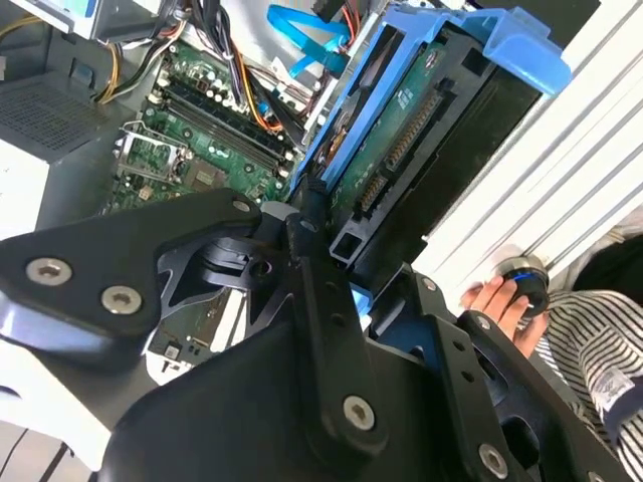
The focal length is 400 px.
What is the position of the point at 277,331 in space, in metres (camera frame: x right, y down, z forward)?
(-0.009, 0.020, 0.084)

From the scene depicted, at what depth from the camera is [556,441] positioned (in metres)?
0.09

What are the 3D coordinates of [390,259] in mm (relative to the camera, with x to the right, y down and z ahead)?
(24, 7, 134)

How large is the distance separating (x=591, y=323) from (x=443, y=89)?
804 mm

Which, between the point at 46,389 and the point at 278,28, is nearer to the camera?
the point at 46,389

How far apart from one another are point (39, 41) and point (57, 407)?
0.45 m

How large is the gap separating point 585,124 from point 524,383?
420mm

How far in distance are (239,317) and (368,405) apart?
0.46 metres

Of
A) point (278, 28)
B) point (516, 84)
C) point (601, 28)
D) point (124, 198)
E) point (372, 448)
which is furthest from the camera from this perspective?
point (124, 198)

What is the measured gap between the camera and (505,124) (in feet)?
0.35

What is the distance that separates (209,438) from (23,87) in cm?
42.6

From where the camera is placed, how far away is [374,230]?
0.13 m

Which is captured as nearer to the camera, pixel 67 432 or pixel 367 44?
pixel 67 432

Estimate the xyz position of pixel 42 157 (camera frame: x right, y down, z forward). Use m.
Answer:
(-0.216, -0.063, 0.306)

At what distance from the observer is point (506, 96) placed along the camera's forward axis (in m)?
0.10

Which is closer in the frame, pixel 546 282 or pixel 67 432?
pixel 67 432

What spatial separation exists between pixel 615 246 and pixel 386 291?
0.78 meters

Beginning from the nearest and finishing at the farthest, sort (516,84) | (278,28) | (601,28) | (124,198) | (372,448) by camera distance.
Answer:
(372,448) < (516,84) < (278,28) < (601,28) < (124,198)

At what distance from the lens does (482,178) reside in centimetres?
45.8

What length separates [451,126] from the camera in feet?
0.36

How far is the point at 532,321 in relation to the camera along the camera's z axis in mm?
499

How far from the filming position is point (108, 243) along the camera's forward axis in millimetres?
79

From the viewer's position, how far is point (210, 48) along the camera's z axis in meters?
0.39
